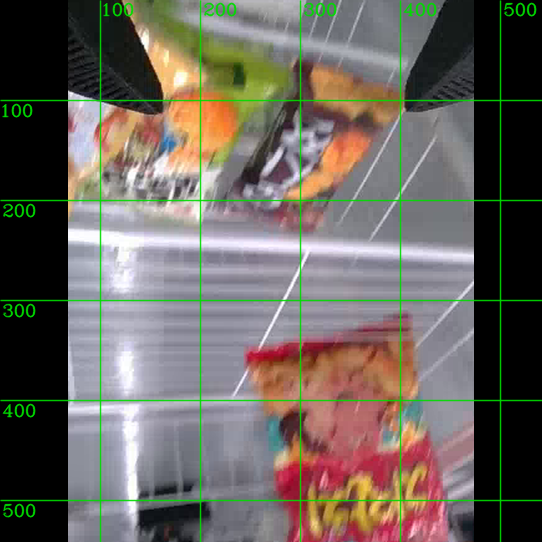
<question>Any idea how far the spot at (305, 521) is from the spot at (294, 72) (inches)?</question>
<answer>16.3</answer>
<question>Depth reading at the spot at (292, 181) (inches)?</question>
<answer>22.4</answer>
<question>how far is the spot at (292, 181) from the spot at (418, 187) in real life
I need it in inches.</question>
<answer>50.1</answer>
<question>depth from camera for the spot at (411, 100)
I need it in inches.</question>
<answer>6.0</answer>
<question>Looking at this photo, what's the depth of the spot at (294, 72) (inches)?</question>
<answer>18.9</answer>
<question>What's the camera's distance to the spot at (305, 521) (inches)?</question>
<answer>16.4</answer>
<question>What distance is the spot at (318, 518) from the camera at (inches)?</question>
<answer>16.4</answer>
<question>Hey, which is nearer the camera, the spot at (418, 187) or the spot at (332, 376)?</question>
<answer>spot at (332, 376)</answer>
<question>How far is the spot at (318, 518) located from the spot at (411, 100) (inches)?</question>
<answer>14.9</answer>
